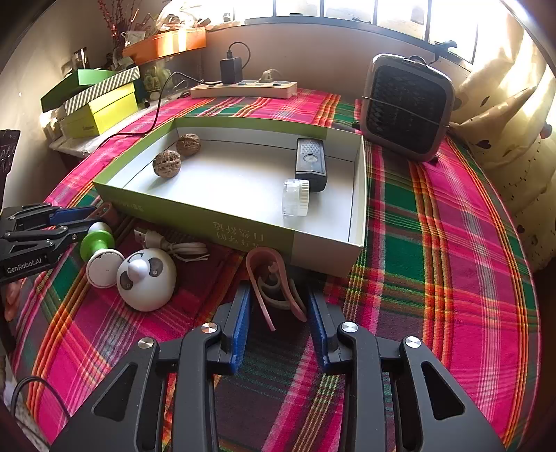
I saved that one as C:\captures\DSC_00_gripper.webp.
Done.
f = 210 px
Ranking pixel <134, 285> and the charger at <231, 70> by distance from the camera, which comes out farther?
the charger at <231, 70>
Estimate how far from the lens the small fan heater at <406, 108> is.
18.8 centimeters
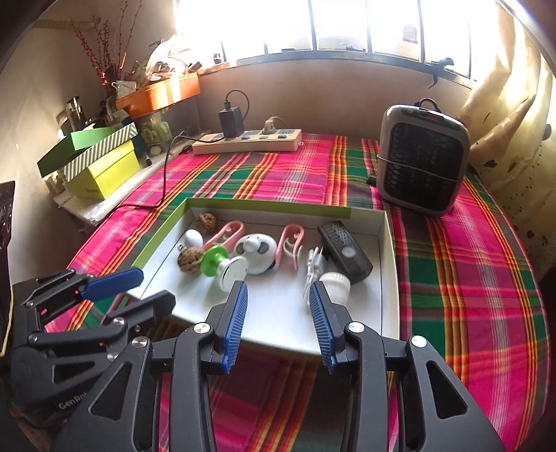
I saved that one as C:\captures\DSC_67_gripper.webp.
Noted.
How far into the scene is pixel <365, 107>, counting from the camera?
43.5 centimeters
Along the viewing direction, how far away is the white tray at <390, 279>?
15.8 centimeters
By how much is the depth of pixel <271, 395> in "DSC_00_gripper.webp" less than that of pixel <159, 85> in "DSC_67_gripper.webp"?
30.4 centimeters
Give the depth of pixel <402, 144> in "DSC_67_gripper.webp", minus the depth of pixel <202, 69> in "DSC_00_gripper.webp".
-33.4 centimeters
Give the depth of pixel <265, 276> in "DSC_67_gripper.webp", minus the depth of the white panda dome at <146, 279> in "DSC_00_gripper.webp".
9.1 centimeters
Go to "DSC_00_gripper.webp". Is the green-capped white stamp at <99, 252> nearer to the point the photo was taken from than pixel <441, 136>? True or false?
true
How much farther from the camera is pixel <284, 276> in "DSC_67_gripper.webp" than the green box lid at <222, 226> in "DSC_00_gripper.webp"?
7.1 centimeters
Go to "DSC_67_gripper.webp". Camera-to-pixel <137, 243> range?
26.0 centimeters
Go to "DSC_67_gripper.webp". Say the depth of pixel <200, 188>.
34.1 centimeters
